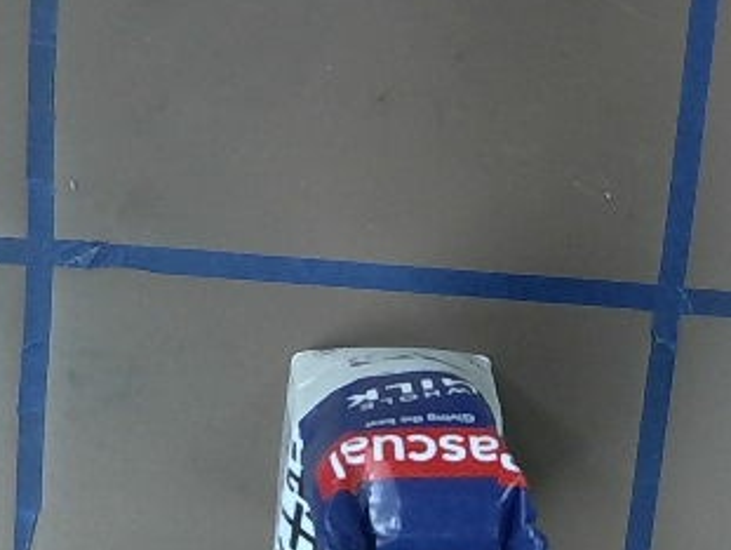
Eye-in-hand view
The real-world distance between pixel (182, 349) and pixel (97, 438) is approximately 2 inches.
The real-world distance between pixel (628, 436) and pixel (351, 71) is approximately 7 inches.
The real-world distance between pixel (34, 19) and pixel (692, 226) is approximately 10 inches.
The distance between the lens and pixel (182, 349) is 16 inches.
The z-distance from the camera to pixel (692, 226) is 16 inches.
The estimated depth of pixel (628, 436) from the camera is 17 inches.
